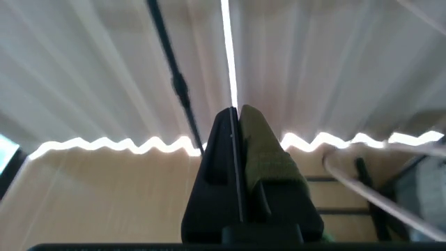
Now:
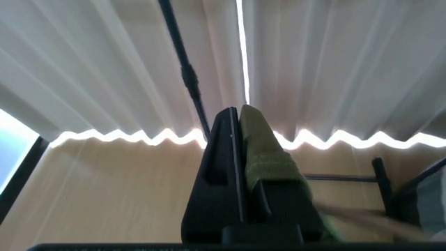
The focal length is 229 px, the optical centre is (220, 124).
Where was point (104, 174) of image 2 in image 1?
[90, 185]
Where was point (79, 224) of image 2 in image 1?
[63, 238]
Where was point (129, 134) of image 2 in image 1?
[116, 141]
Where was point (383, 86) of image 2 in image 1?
[362, 90]
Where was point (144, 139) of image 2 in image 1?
[130, 148]
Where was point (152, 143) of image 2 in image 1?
[139, 151]
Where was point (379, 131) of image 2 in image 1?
[359, 132]
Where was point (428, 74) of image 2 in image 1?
[401, 78]
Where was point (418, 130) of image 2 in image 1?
[395, 130]
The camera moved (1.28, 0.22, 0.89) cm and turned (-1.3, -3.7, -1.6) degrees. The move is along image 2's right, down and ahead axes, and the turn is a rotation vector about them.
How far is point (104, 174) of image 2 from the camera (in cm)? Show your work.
In image 1: (90, 185)
Lens distortion: small
Corrected for the turn = (90, 185) rotated by (1.3, 3.7, 1.6) degrees = (108, 174)
Disparity in x = 108 - 104 = 4 px, too small to triangulate
Depth ≈ 131.1 cm
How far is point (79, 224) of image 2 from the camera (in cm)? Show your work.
In image 1: (63, 238)
Lens distortion: small
Corrected for the turn = (63, 238) rotated by (1.3, 3.7, 1.6) degrees = (82, 223)
Disparity in x = 82 - 79 = 3 px, too small to triangulate
Depth ≈ 118.6 cm
